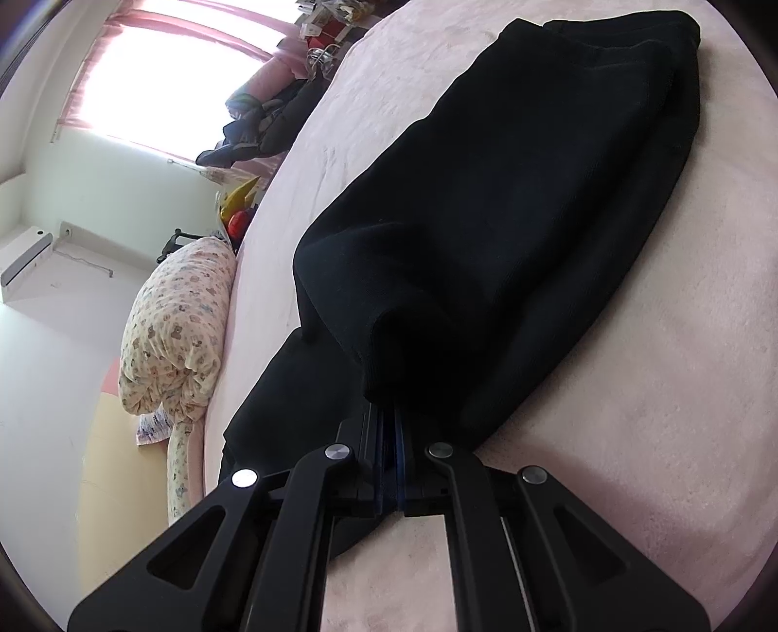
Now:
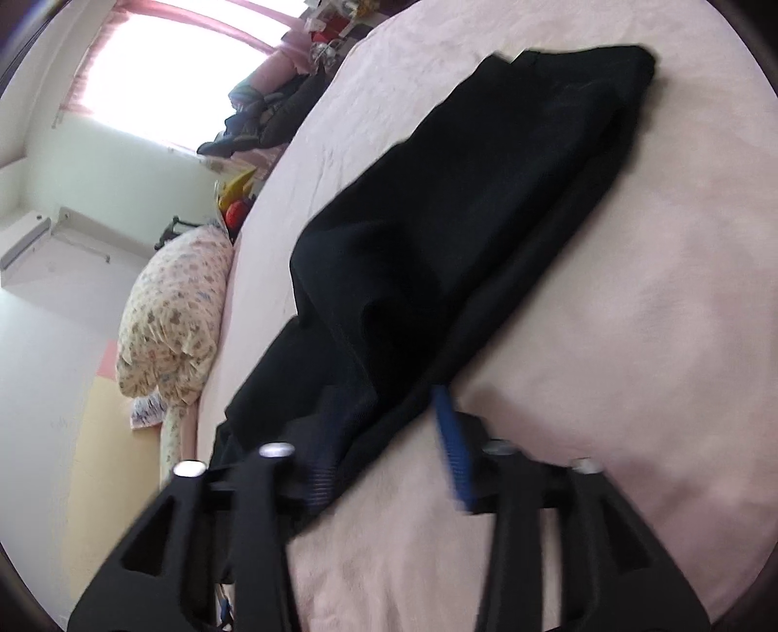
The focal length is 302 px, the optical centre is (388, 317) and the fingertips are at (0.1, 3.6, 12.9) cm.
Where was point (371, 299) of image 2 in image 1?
[385, 309]
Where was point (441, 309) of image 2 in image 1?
[477, 320]
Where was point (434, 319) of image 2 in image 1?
[469, 333]
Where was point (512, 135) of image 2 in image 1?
[547, 105]
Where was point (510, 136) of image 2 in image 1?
[545, 106]
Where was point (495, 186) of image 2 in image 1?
[534, 164]
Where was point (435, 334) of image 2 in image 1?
[472, 353]
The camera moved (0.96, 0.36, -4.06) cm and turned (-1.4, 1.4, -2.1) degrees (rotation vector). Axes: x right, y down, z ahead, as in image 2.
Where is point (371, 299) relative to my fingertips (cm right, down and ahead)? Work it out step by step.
In image 1: (385, 309)
Lens distortion: small
Corrected for the turn = (385, 309) rotated by (1.4, -1.4, 2.1) degrees = (378, 301)
Shift in x = 378 − 371 = 7 px, too small to triangulate
Estimated depth ≈ 13.8 cm
Right of the camera = (x − centre x) × depth / focal length = (371 − 388) × 13.8 / 302 = -0.8 cm
Down from the camera = (y − centre y) × depth / focal length = (299 − 317) × 13.8 / 302 = -0.8 cm
Offset = (right, down, depth) − fingertips = (-0.8, -0.8, 13.8) − (0.1, 3.6, 12.9) = (-0.9, -4.4, 0.9) cm
Would closing now pinch that exact spot? no
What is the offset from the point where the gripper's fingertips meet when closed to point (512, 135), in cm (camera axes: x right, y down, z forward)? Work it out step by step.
In image 1: (547, 105)
Lens distortion: too large to triangulate
Estimated depth ≈ 13.5 cm
Right of the camera ≈ 6.9 cm
Down from the camera ≈ -10.1 cm
Offset = (right, down, depth) − fingertips = (6.9, -10.1, 13.5) − (0.1, 3.6, 12.9) = (6.8, -13.7, 0.6) cm
Would closing now pinch that exact spot? no
